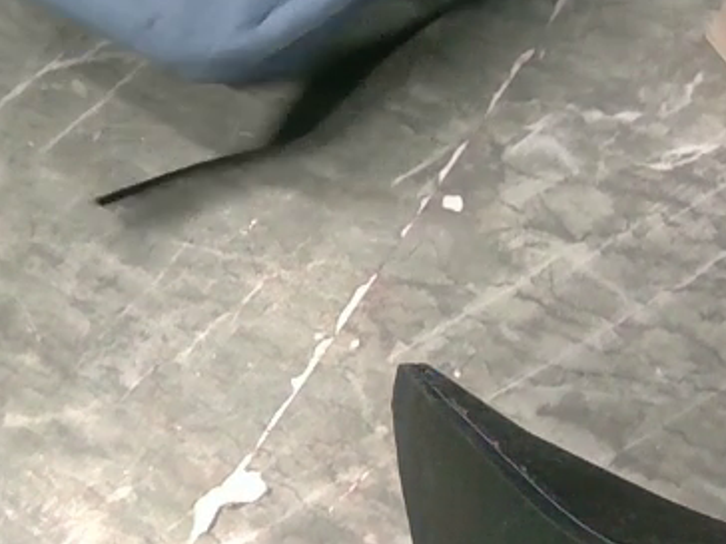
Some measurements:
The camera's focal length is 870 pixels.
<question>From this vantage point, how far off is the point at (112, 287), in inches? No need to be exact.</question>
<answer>13 in</answer>
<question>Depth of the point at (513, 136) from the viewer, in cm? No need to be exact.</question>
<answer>32 cm</answer>
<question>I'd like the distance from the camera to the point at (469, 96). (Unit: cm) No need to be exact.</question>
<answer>32 cm</answer>
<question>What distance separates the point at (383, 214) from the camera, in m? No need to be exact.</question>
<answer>0.32 m</answer>
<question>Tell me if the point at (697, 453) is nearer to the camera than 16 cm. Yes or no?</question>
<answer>No</answer>
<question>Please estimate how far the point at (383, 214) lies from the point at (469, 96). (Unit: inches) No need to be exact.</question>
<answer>2 in</answer>
